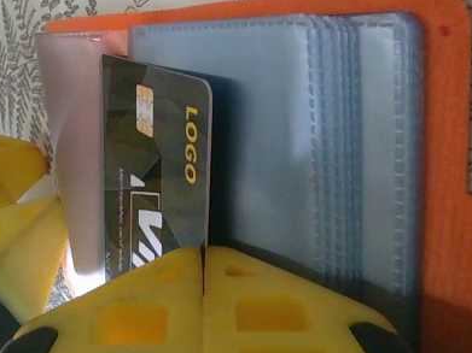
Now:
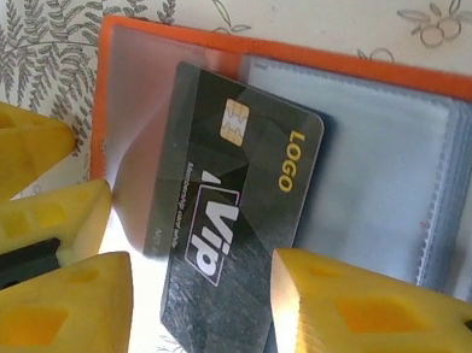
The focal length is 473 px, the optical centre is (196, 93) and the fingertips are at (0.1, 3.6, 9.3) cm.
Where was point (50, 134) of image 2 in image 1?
[16, 154]
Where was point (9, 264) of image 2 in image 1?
out of view
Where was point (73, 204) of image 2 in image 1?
[13, 221]
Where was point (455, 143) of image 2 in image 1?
[323, 70]
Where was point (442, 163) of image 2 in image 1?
[312, 98]
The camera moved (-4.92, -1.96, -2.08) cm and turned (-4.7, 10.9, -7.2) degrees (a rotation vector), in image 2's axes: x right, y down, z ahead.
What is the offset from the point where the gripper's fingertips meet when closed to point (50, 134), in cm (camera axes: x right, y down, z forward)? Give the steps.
Same point in image 1: (16, 154)
Lens distortion: small
Without the rotation = (16, 154) rotated by (4.7, -10.9, 7.2) degrees = (-100, 88)
Shift in x = -100 - 50 = -150 px
Pixels from centre = -100 - 196 = -296 px
Depth = (focal length · move right - pixels from centre · move ahead) / shift = (473 · (-4.92) - (-296) · (-2.08)) / (-150) = (-2327.16 - 615.68) / (-150) = -2942.84 / (-150) = 19.6 cm
Right of the camera = (x - centre x) · depth / focal length = (50 - 196) · 19.6 / 473 = -6.0 cm
Down from the camera = (y - centre y) · depth / focal length = (134 - 93) · 19.6 / 473 = 1.7 cm
Offset = (right, down, depth) - fingertips = (-6.0, 1.7, 19.6) - (0.1, 3.6, 9.3) = (-6.1, -1.9, 10.3) cm
Would the fingertips close on that exact spot? no
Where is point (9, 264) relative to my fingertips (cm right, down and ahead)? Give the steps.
Same point in image 1: out of view, so can't triangulate
Depth by eye ≈ 13.5 cm
Right of the camera = (x - centre x) · depth / focal length = (9 - 196) · 13.5 / 473 = -5.3 cm
Down from the camera = (y - centre y) · depth / focal length = (264 - 93) · 13.5 / 473 = 4.9 cm
Offset = (right, down, depth) - fingertips = (-5.3, 4.9, 13.5) - (0.1, 3.6, 9.3) = (-5.4, 1.3, 4.2) cm
Would the fingertips close on that exact spot? no
